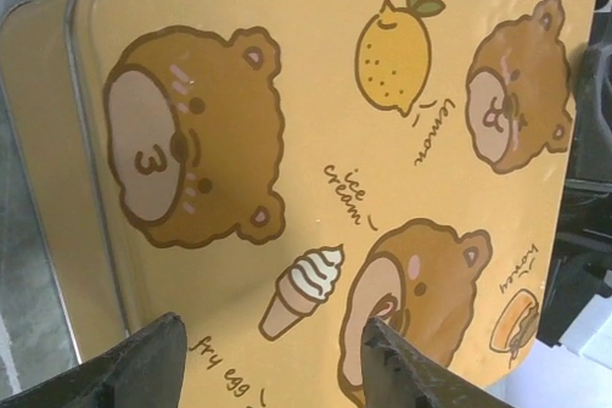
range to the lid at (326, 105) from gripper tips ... 6.5 cm
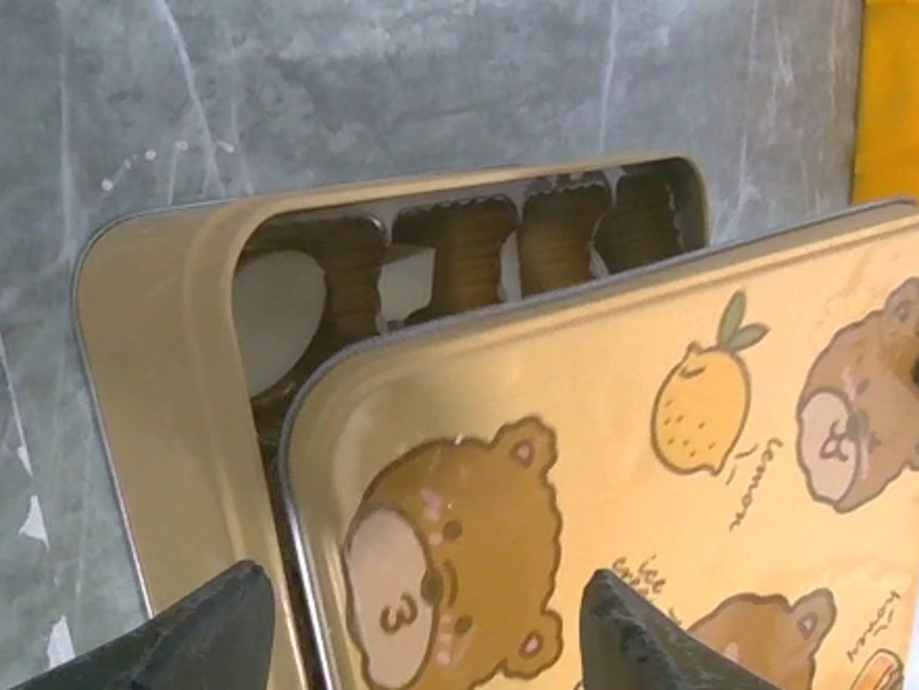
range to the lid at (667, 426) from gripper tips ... 7.0 cm
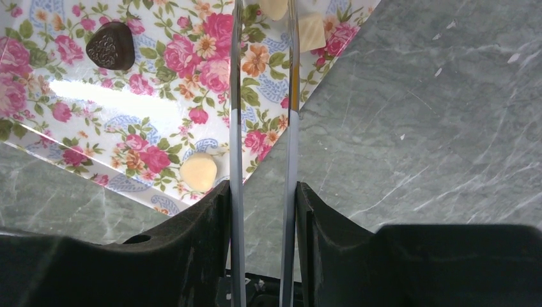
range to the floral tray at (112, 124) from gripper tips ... 15.9 cm
